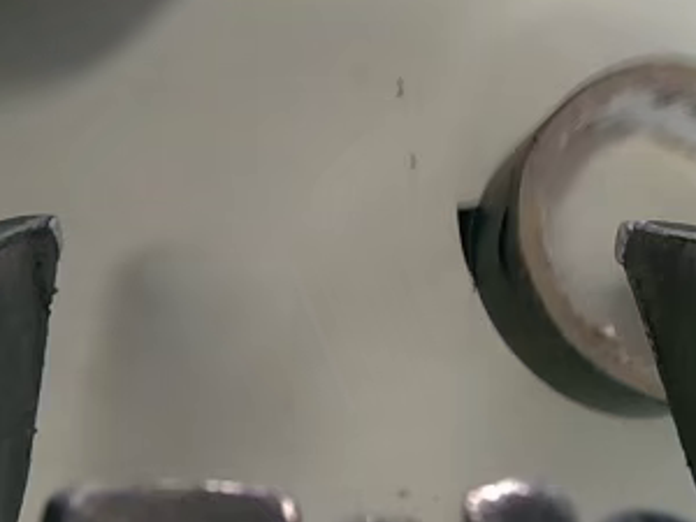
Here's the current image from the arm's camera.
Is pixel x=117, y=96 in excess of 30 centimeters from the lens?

no

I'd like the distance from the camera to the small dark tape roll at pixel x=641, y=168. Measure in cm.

Depth: 14.8 centimeters.

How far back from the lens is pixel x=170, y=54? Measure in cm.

Maybe 13.7 centimeters.

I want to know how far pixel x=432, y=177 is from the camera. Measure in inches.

I'd say 5.7 inches.

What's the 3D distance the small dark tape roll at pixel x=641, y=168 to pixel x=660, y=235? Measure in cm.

My estimate is 5.2 centimeters.

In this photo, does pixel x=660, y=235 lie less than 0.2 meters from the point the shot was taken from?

yes

